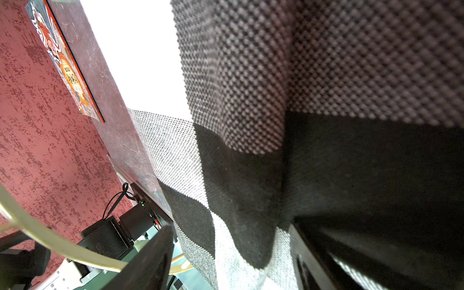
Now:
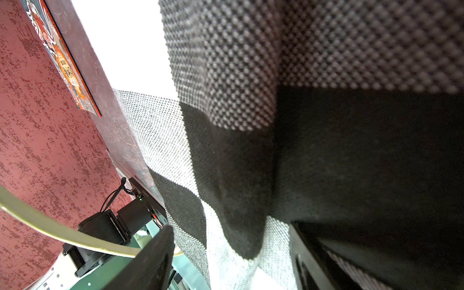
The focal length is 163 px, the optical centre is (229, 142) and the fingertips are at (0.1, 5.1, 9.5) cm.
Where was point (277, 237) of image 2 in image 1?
[285, 247]
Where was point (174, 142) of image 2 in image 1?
[186, 158]
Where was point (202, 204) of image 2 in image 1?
[212, 215]
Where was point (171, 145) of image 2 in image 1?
[183, 160]
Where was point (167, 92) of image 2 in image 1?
[181, 114]
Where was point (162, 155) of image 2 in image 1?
[173, 169]
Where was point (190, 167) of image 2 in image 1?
[201, 181]
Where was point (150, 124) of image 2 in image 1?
[163, 140]
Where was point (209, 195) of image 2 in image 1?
[219, 207]
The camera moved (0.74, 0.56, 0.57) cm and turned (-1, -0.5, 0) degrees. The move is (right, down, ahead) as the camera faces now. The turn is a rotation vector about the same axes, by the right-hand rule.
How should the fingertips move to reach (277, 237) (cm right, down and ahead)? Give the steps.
Same point in image 1: (285, 247)
Lens distortion: small
Without the rotation = (285, 247) rotated by (1, 0.5, 0) degrees = (286, 243)
Disparity in x = 286 - 277 = 9 px, too small to triangulate
Depth by eye ≈ 10.7 cm
Right of the camera ≈ 3.2 cm
Down from the camera ≈ 5.9 cm
Offset = (right, down, depth) - fingertips = (3.2, 5.9, 10.7) - (0.1, 5.1, 9.5) = (3.1, 0.8, 1.2) cm
If I closed now, would that point be between the fingertips? maybe
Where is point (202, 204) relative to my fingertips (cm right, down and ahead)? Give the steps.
Same point in image 1: (212, 215)
Lens distortion: small, but non-square pixels can throw off triangulation
Depth by eye ≈ 13.4 cm
Right of the camera ≈ -2.2 cm
Down from the camera ≈ 4.8 cm
Offset = (right, down, depth) - fingertips = (-2.2, 4.8, 13.4) - (0.1, 5.1, 9.5) = (-2.3, -0.3, 3.9) cm
If I closed now, would that point be between the fingertips? no
